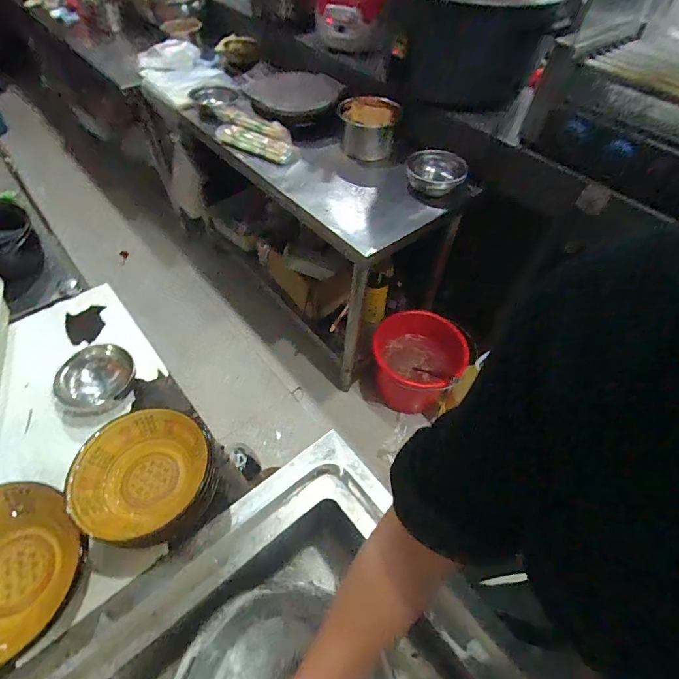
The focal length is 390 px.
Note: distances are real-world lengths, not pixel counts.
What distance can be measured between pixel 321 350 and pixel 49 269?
877 mm

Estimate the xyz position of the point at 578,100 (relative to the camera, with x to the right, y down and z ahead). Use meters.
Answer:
(0.520, -0.522, 0.858)

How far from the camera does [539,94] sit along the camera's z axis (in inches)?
34.61

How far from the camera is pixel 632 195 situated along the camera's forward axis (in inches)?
34.00

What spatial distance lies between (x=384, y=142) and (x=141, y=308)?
133.1 cm

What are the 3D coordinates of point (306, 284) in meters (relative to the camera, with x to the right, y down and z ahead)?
(-0.122, -0.202, 1.456)

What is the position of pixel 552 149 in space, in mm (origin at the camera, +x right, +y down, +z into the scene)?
(502, -448, 930)

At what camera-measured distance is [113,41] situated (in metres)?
1.60

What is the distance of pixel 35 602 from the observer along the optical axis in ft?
1.58

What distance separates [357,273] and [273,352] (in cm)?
49.3

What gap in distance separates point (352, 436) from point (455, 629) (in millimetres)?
926

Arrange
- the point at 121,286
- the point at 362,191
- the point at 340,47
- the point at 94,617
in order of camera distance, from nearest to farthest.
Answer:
1. the point at 94,617
2. the point at 362,191
3. the point at 340,47
4. the point at 121,286

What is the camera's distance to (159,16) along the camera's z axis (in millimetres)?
1511

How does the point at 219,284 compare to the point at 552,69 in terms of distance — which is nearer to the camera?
the point at 552,69

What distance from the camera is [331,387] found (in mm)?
1523

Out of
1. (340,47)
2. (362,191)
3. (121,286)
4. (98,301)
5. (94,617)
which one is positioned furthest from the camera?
(121,286)

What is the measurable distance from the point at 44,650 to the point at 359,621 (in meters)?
0.39

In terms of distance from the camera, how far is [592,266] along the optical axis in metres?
1.28

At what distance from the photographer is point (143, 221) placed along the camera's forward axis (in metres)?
1.92

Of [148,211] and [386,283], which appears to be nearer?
[386,283]

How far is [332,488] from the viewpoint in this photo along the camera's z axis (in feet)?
1.99

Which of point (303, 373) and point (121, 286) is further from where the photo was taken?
point (121, 286)

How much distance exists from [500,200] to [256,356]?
103.3 cm
